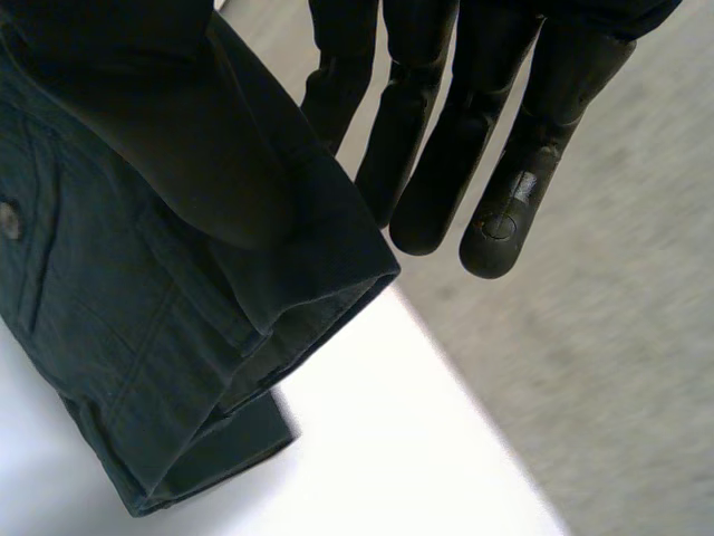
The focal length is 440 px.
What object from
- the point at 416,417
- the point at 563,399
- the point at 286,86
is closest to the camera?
the point at 416,417

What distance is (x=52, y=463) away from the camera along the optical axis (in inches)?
10.39

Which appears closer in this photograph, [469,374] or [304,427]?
[304,427]

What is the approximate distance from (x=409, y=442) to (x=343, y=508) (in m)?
0.157

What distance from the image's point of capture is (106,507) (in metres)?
0.269

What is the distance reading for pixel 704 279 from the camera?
585 millimetres

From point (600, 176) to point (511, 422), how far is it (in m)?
0.411

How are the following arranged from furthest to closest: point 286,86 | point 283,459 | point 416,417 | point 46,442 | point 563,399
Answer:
point 286,86 → point 563,399 → point 416,417 → point 283,459 → point 46,442

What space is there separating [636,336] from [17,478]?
0.710 m

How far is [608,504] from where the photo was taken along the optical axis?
661mm

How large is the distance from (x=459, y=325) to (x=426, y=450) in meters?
0.259

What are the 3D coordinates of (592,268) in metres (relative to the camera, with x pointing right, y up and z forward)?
(0.356, -0.006, 0.650)

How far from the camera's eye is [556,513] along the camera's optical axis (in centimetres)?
69.7

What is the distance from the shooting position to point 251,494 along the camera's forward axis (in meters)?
0.343

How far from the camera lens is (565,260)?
2.191 feet

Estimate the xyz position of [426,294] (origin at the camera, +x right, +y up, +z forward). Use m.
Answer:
(0.130, -0.053, 0.781)

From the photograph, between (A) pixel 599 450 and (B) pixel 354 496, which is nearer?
(B) pixel 354 496

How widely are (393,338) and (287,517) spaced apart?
352 mm

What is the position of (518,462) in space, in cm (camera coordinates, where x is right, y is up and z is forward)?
(27.0, -32.5, 71.4)

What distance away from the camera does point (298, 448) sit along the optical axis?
0.404 m

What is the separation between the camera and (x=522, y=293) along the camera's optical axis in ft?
2.301

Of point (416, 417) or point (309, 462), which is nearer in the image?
point (309, 462)

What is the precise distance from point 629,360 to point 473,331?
0.229m
